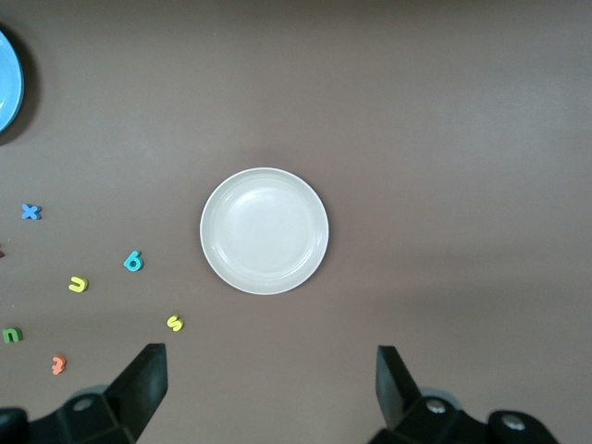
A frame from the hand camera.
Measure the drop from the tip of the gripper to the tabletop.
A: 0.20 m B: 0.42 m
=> B
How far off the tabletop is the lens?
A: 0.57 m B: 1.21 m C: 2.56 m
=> A
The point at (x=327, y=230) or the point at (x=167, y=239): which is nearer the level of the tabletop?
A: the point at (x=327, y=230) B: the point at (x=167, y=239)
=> B
